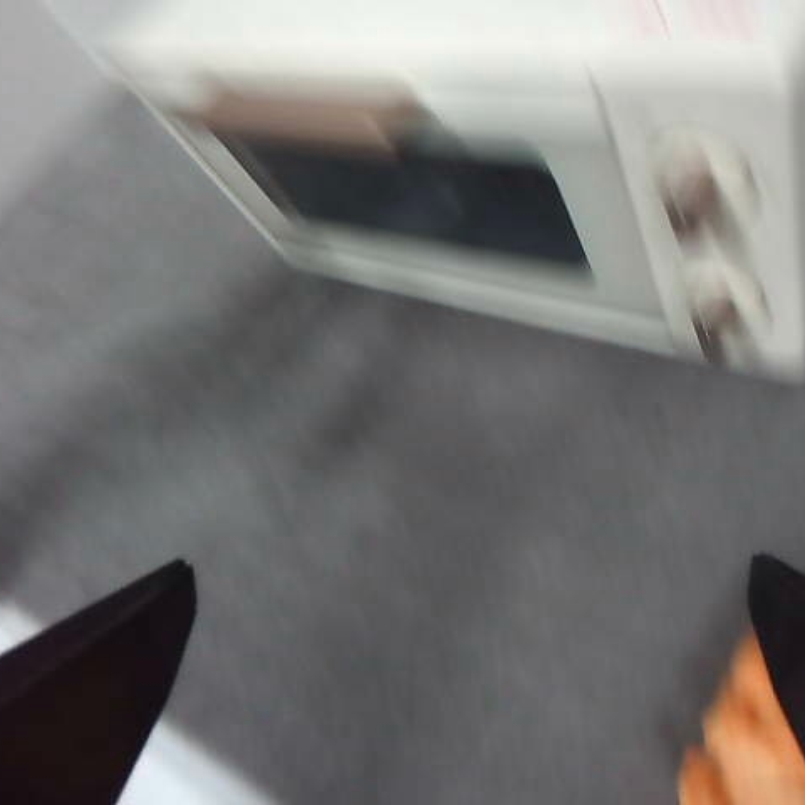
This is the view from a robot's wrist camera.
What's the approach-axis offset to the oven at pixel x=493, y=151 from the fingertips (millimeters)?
About 226 mm
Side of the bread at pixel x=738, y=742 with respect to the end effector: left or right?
Right
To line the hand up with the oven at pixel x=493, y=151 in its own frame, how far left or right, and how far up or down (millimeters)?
Right 9 mm; up 55 mm
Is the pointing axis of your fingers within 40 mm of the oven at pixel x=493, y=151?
No
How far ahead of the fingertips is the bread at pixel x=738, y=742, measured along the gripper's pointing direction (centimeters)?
About 11.5 cm
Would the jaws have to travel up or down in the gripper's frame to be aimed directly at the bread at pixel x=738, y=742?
Down
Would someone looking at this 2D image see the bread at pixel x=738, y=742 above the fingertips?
No
